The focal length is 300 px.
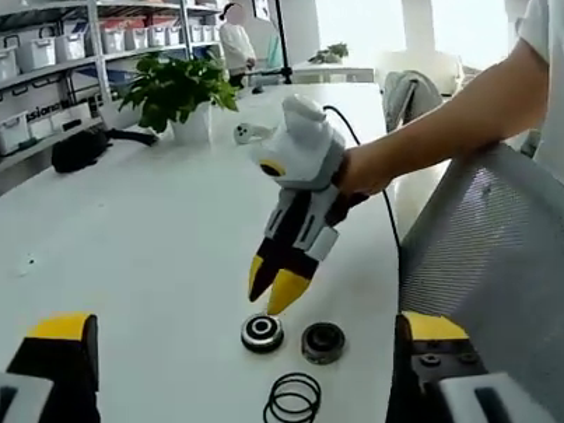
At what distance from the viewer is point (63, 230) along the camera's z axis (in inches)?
19.50

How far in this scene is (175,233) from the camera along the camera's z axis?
0.47 metres

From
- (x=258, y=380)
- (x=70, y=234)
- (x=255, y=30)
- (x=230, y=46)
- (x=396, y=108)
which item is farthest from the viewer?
(x=255, y=30)

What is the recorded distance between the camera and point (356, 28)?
4.61 meters

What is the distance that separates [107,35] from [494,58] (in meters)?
6.20

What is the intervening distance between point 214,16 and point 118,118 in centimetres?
373.9

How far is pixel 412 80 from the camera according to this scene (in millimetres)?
813

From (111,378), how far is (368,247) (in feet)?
1.19

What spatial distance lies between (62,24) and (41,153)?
131.8 centimetres

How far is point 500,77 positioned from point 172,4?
3.80m

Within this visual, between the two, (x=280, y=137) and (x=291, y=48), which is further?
(x=291, y=48)

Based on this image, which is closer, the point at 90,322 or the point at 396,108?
the point at 90,322

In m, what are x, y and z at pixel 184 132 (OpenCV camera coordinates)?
(-0.313, -0.252, 0.890)

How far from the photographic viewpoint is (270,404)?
0.23m

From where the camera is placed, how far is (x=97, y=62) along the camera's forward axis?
6.288 feet

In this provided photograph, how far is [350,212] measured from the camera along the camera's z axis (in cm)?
48.6

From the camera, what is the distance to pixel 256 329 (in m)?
0.28

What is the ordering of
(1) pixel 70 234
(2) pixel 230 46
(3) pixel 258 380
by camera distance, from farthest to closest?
1. (2) pixel 230 46
2. (1) pixel 70 234
3. (3) pixel 258 380

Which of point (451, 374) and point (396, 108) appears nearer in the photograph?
point (451, 374)

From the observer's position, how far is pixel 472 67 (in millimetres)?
3674

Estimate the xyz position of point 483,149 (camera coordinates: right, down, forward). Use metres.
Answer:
(0.238, -0.066, 0.283)

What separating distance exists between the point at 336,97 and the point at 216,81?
70.3 cm

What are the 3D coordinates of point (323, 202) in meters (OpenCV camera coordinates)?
(0.039, -0.008, 0.270)
